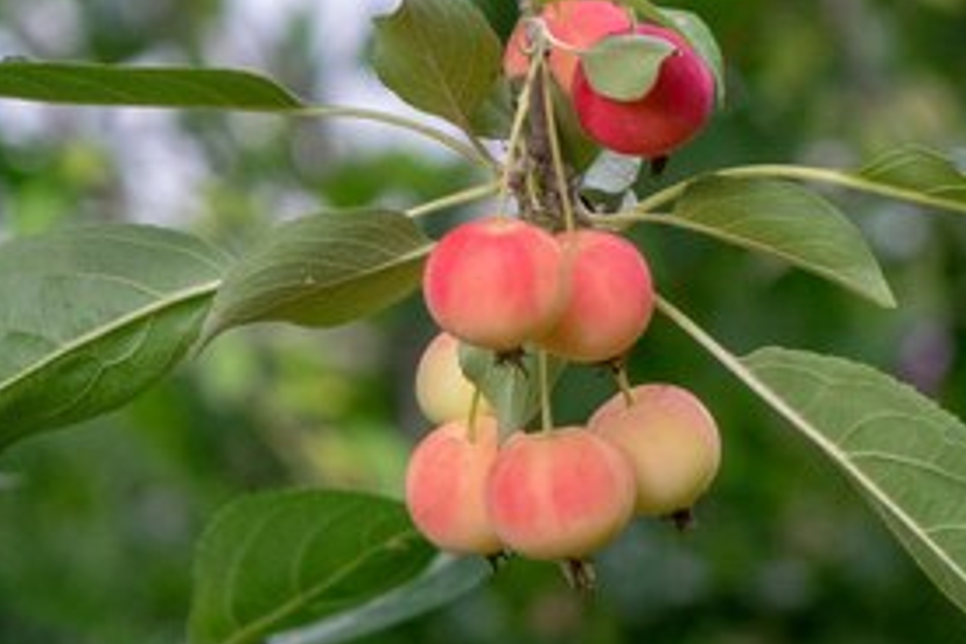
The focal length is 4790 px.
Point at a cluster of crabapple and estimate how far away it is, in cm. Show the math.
Pixel: (558, 327)
Endpoints: (523, 551), (614, 5)
Apparent size = √((614 − 523)² + (551 − 5)²) = 554 px
Physical size ≈ 7.6 cm
Depth = focal length × physical size ÷ apparent size = 4790 × 7.6 ÷ 554 = 65.7 cm
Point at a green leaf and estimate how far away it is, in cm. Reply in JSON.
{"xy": [92, 85], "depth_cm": 69.7}
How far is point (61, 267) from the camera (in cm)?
70.4
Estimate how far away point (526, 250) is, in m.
0.643
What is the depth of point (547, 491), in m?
0.653
